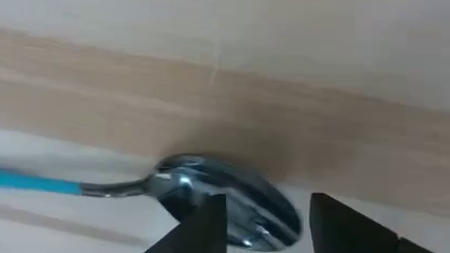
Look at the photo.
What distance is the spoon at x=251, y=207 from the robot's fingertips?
6 mm
